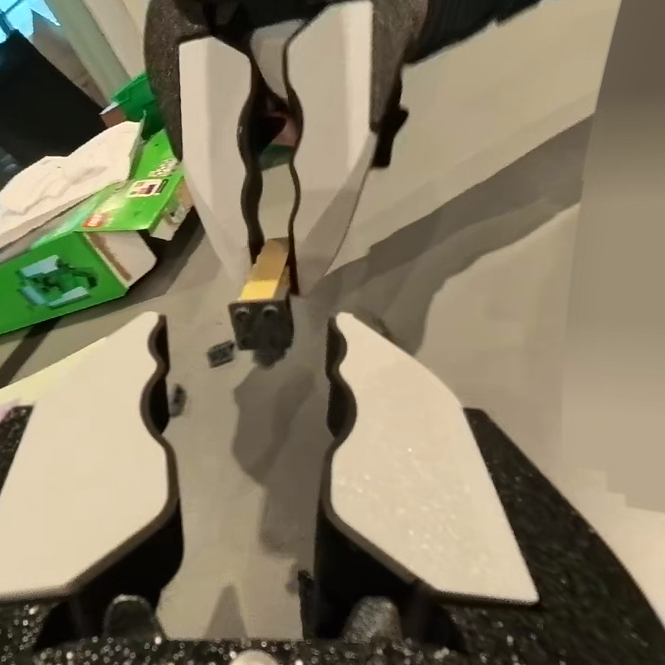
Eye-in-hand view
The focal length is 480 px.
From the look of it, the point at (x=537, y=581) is three inches from the camera.
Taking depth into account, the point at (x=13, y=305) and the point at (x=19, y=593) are twenty inches apart.
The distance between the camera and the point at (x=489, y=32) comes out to twenty-one inches.
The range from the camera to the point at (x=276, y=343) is five inches.
